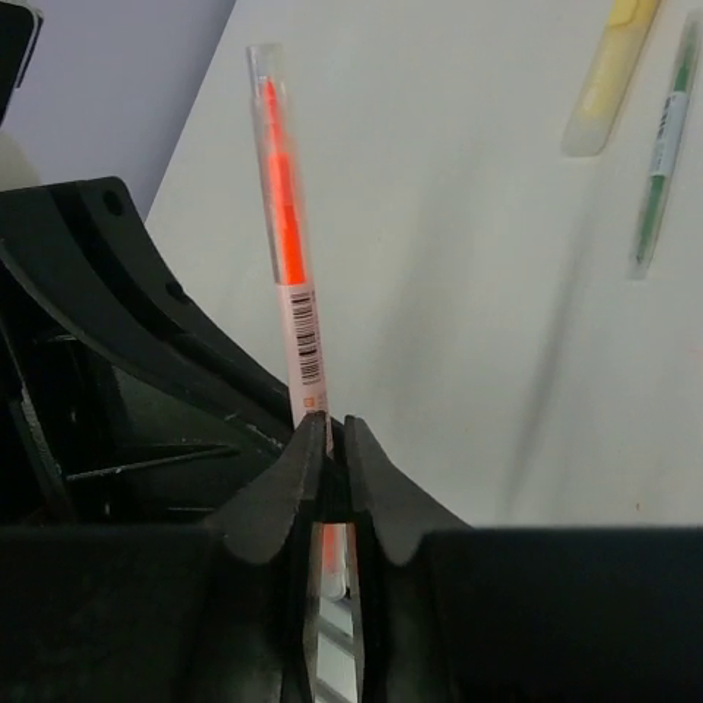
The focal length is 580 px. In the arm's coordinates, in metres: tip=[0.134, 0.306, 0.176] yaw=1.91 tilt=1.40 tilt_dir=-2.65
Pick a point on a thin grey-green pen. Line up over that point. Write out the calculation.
Thin grey-green pen: at (687, 59)
Spot straight below the gripper: (337, 434)
Offset right in the picture ≈ 0.100 m
Offset up in the picture ≈ 0.223 m
Picture right, in the arm's axes = (cos(yaw), sin(yaw)) = (cos(1.91), sin(1.91)) = (-0.333, 0.943)
Picture up, in the arm's axes = (-sin(yaw), cos(yaw)) = (-0.943, -0.333)
Move = offset right * picture right + offset up * picture up = 0.100 * (-0.333, 0.943) + 0.223 * (-0.943, -0.333) = (-0.244, 0.020) m
Target = tip + move = (0.134, 0.306) + (-0.244, 0.020) = (-0.110, 0.326) m
Length of the move = sqrt((-0.244)^2 + 0.020^2) = 0.245 m
Lined up before the move (within 0.02 m)? 0.245 >= 0.02, so no
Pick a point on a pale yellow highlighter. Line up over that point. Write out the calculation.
Pale yellow highlighter: at (599, 116)
Spot straight below the gripper: (337, 434)
Offset right in the picture ≈ 0.055 m
Offset up in the picture ≈ 0.212 m
Picture right, in the arm's axes = (cos(yaw), sin(yaw)) = (cos(1.91), sin(1.91)) = (-0.333, 0.943)
Picture up, in the arm's axes = (-sin(yaw), cos(yaw)) = (-0.943, -0.333)
Move = offset right * picture right + offset up * picture up = 0.055 * (-0.333, 0.943) + 0.212 * (-0.943, -0.333) = (-0.218, -0.019) m
Target = tip + move = (0.134, 0.306) + (-0.218, -0.019) = (-0.084, 0.287) m
Length of the move = sqrt((-0.218)^2 + (-0.019)^2) = 0.219 m
Lined up before the move (within 0.02 m)? 0.219 >= 0.02, so no
